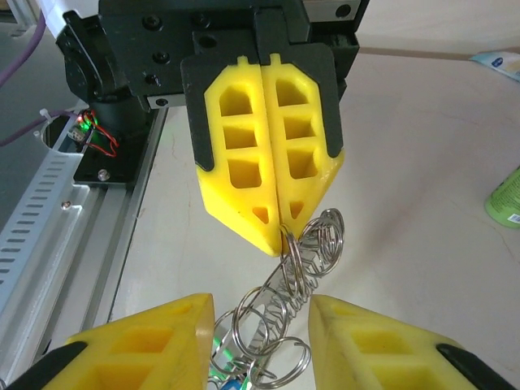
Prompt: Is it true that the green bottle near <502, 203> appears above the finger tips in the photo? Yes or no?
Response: yes

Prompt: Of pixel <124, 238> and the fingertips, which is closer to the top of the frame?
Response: pixel <124, 238>

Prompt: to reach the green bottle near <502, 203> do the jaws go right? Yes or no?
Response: yes

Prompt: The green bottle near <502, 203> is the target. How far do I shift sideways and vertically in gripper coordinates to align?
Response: 27.4 centimeters to the right, 9.8 centimeters down

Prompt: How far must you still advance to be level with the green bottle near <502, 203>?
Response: approximately 25.1 centimeters

